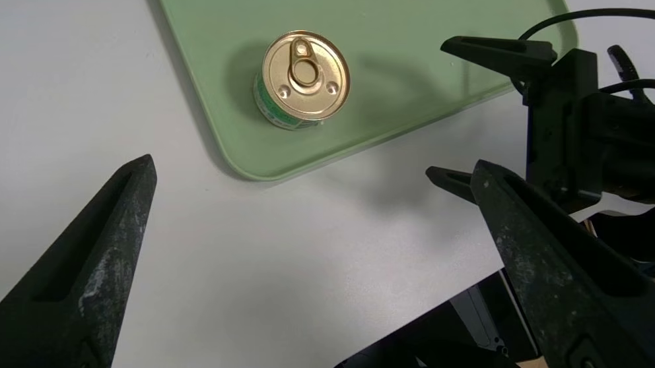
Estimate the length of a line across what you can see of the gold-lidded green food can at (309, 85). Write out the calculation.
Physical span ≈ 6.4 cm
Edges: (262, 65), (345, 100)
Span in pixels = √((345 − 262)² + (100 − 65)²) = 90 px
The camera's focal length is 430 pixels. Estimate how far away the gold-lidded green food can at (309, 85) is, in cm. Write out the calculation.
Depth = focal length × physical span ÷ span in pixels = 430 × 6.4 ÷ 90 = 30.6 cm
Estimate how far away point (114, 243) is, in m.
0.091
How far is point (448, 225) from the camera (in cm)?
35.6
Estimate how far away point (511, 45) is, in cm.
29.0
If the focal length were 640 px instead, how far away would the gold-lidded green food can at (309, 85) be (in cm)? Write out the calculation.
Depth = focal length × physical span ÷ span in pixels = 640 × 6.4 ÷ 90 = 45.5 cm
